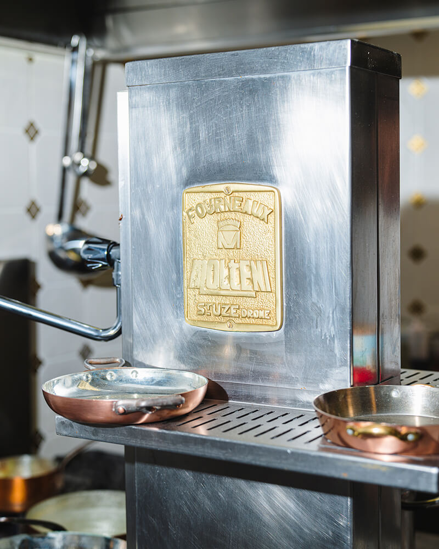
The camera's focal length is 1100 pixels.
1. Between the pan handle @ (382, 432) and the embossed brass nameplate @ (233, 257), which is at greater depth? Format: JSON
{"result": "embossed brass nameplate"}
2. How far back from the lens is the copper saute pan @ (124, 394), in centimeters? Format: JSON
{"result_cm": 118.4}
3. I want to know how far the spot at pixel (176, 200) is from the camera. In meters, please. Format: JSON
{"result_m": 1.230}
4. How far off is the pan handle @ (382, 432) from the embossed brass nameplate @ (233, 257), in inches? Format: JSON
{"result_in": 11.3}
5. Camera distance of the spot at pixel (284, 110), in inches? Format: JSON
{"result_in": 45.4}
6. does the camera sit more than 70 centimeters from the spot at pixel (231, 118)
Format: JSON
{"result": true}
